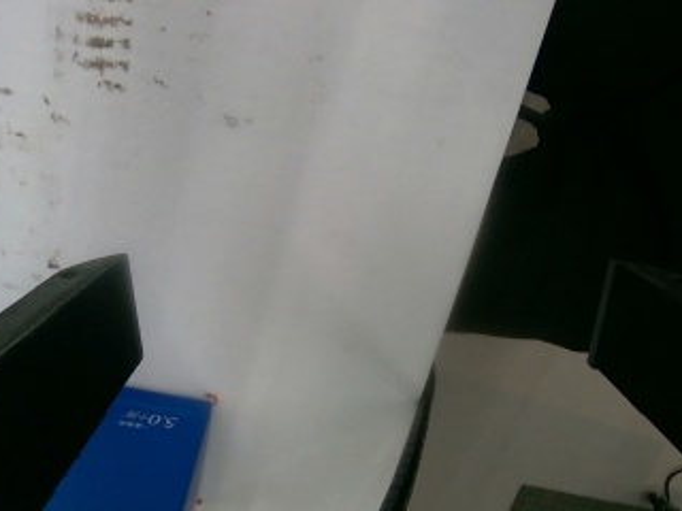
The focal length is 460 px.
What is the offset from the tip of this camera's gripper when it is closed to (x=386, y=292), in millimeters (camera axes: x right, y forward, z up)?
(26, 194, -17)

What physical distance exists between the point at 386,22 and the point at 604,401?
3.949ft

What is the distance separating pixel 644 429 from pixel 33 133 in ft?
4.719

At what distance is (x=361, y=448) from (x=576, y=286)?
25.9 cm

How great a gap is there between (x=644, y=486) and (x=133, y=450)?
147.3 cm

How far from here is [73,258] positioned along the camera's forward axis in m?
0.280

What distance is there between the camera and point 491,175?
29.0 centimetres

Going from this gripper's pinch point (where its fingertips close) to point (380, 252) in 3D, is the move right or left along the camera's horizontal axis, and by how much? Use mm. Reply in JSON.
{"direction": "right", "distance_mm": 21}

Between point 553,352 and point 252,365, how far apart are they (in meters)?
0.970

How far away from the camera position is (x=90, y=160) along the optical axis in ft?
0.861

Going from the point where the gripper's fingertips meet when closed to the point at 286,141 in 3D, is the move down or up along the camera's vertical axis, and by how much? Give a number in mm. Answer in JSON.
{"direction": "up", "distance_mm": 74}

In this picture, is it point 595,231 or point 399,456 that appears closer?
point 399,456

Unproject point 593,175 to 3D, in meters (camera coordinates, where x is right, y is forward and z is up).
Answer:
(0.232, 0.435, 0.073)

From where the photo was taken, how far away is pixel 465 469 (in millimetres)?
1197

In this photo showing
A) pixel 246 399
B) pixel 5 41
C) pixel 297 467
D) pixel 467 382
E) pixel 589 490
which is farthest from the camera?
pixel 589 490

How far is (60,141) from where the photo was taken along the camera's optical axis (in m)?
0.258

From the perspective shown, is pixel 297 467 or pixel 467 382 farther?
pixel 467 382

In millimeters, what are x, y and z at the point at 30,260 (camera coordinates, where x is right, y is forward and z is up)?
(-193, 278, -3)

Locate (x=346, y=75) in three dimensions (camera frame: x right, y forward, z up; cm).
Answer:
(0.3, 26.3, 10.2)

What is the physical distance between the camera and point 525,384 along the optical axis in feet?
3.680

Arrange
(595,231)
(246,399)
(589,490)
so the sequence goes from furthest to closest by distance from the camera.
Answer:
1. (589,490)
2. (595,231)
3. (246,399)

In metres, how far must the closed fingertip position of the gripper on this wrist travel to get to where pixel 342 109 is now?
0.180

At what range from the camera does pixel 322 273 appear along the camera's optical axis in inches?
11.77

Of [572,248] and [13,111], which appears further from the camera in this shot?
[572,248]

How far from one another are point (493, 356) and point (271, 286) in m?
0.907

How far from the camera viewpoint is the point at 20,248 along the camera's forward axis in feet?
0.901

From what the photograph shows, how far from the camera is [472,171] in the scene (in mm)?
288
